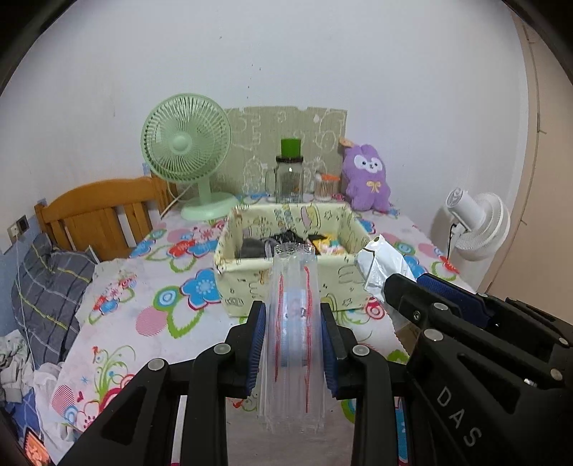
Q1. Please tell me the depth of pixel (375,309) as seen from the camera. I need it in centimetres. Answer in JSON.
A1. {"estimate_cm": 29.5}

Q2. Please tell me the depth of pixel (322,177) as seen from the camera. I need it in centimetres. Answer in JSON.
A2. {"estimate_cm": 59.4}

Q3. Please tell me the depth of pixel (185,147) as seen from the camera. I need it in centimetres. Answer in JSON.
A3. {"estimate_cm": 39.2}

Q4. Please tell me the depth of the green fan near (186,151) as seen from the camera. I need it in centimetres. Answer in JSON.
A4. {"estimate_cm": 39.7}

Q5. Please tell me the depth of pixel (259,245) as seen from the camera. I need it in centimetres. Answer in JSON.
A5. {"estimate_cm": 31.6}

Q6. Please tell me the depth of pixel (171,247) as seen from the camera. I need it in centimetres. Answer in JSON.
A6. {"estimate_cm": 43.3}

